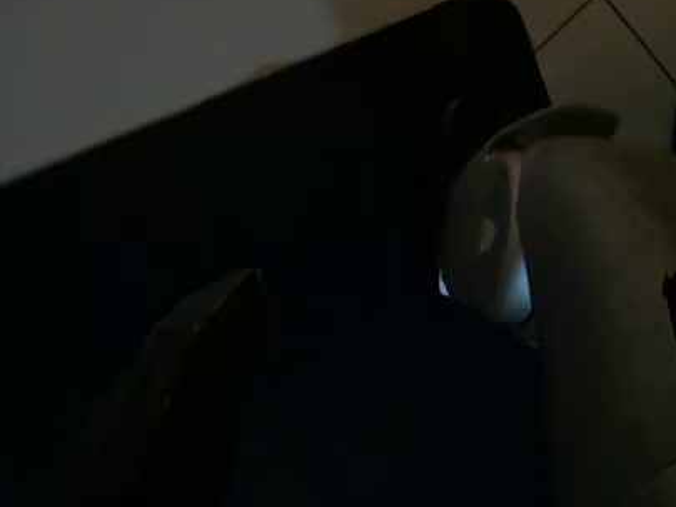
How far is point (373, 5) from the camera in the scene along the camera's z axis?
0.547 metres

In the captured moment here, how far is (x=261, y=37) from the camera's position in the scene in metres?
0.561

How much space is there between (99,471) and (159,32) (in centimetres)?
55.2

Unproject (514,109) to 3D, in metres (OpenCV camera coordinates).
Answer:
(0.153, -0.124, 0.551)

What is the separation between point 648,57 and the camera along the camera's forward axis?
57.4cm

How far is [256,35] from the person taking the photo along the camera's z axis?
561 millimetres

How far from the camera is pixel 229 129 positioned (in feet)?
1.890

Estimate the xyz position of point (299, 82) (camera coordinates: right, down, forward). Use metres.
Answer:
(-0.031, -0.146, 0.564)

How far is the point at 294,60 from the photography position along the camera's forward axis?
1.851 ft

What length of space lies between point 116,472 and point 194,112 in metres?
0.536

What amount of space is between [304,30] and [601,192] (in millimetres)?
420

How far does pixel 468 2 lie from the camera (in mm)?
537

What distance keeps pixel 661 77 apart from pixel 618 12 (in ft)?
0.241

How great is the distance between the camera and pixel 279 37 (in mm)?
560

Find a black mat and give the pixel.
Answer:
[212, 250]
